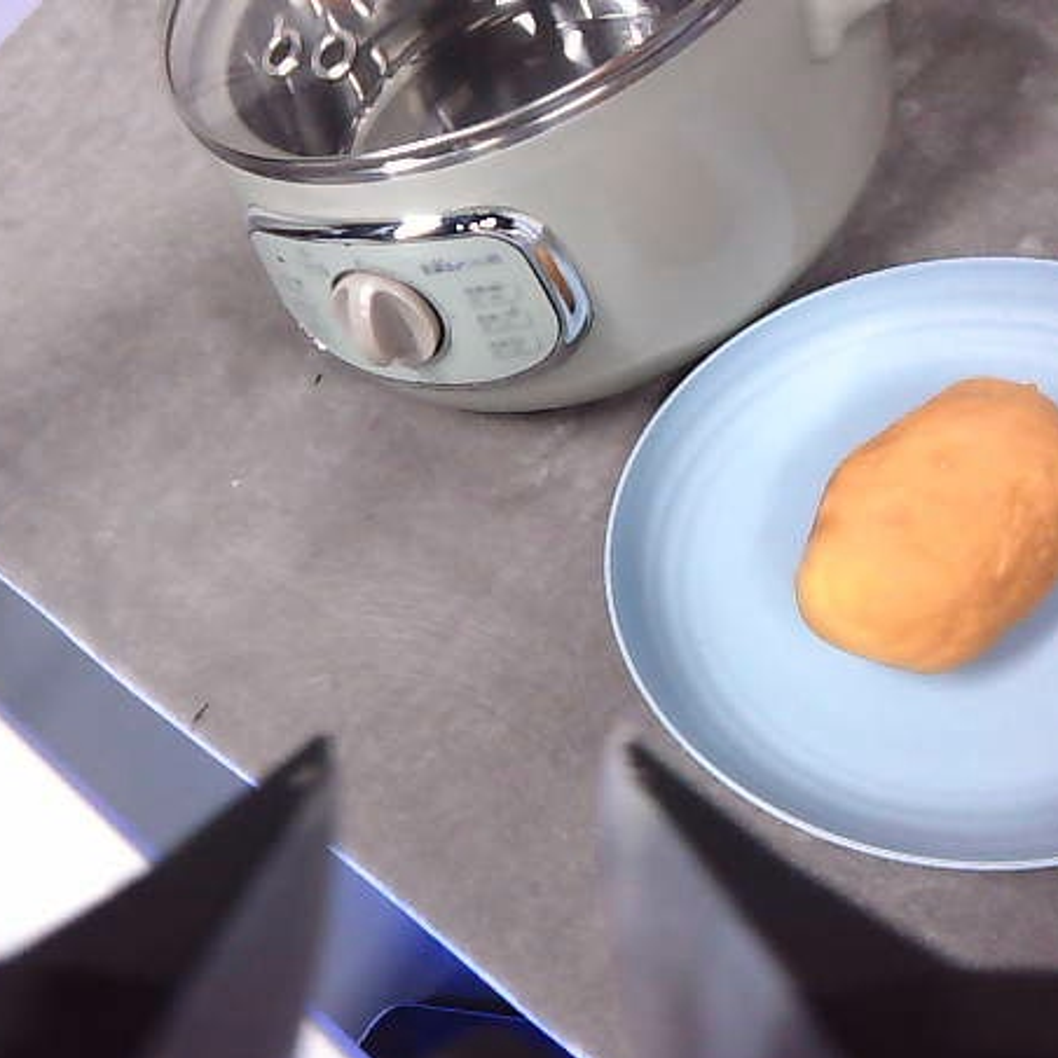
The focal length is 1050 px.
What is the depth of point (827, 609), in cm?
28.6
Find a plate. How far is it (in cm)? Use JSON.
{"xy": [1054, 750], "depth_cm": 28.7}
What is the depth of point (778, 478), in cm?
35.8
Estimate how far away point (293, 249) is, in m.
0.347
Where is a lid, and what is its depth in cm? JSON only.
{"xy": [342, 92], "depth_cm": 44.3}
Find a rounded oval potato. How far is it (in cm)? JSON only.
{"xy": [951, 520], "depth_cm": 27.3}
